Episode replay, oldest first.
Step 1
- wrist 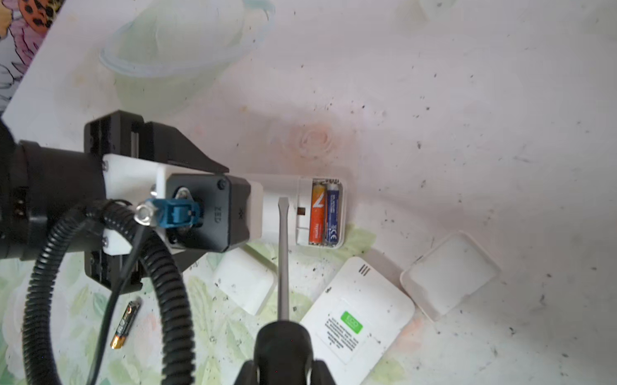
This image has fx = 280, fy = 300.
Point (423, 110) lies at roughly 24.4 cm from the camera.
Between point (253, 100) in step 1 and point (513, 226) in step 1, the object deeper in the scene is point (253, 100) in step 1.
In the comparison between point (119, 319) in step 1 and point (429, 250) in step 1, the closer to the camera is point (429, 250) in step 1.
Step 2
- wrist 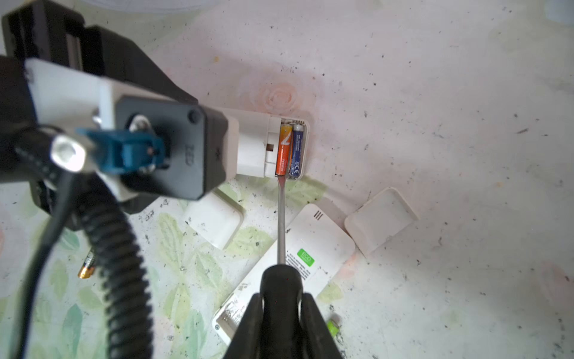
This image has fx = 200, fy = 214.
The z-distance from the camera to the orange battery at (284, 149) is 17.8 cm.
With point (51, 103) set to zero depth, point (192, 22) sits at 14.9 cm.
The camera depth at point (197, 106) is 6.4 cm.
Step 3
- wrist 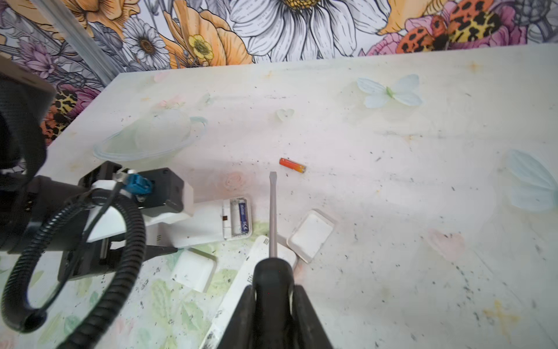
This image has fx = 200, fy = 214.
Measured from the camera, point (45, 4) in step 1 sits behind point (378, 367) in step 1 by 29.0 cm.
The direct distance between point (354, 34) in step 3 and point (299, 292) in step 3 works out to 49.0 cm.
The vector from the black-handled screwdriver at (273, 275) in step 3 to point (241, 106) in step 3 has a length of 38.6 cm.
